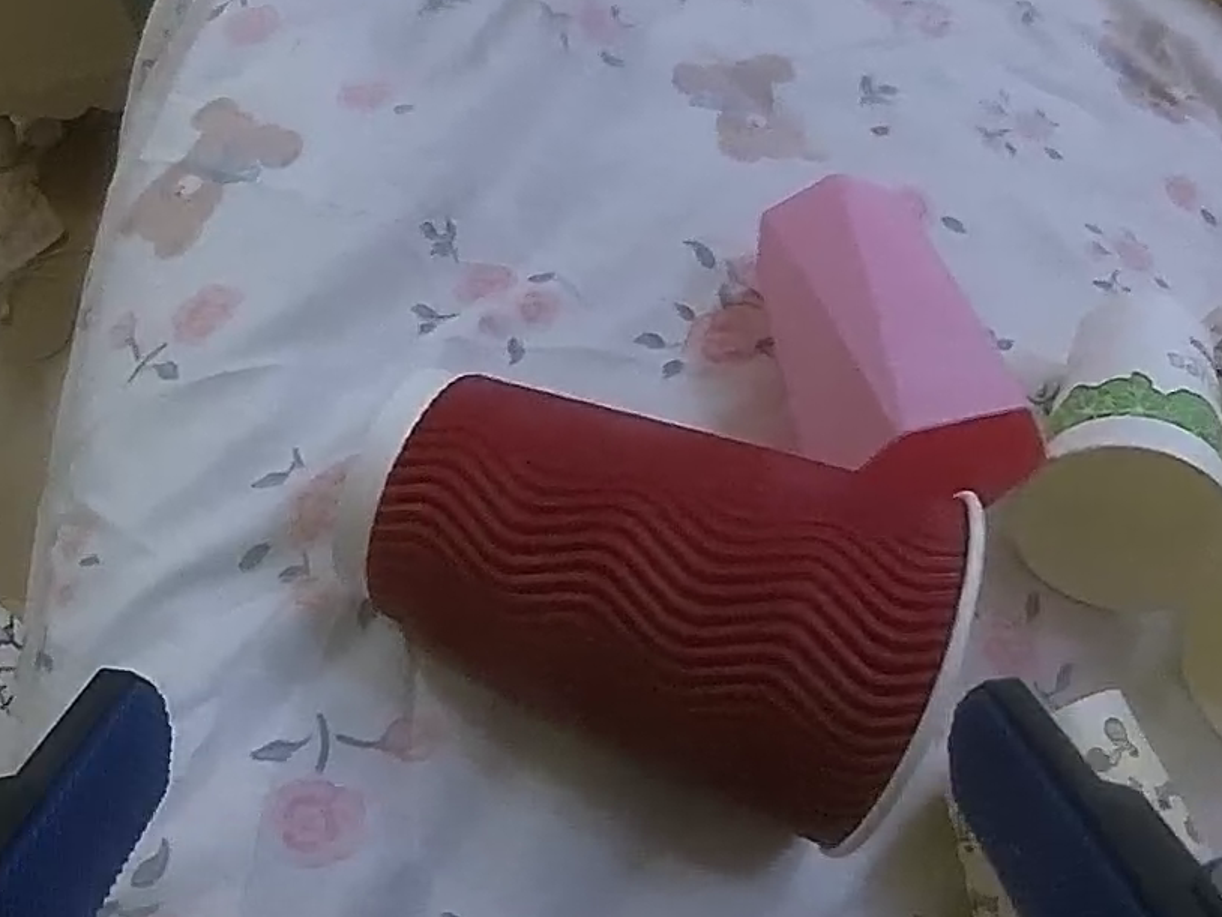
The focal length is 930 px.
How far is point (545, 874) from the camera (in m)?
0.198
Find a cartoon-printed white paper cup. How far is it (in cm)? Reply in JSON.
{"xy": [1131, 515], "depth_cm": 22.0}
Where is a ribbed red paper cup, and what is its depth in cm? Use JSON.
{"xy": [755, 617], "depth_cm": 16.8}
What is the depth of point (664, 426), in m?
0.197
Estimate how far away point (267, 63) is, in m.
0.306
